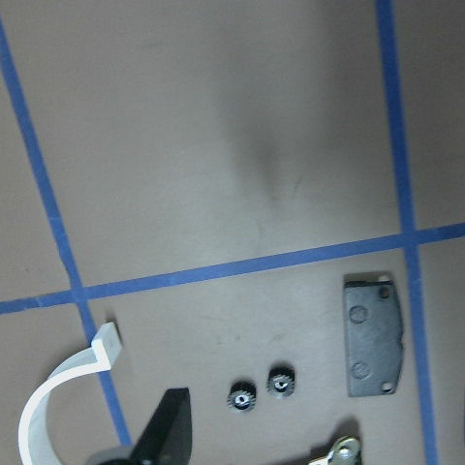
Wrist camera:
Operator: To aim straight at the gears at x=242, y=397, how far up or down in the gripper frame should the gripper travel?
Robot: 95 mm down
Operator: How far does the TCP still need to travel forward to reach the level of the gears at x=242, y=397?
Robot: 190 mm
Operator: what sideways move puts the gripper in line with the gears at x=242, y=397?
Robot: 52 mm left
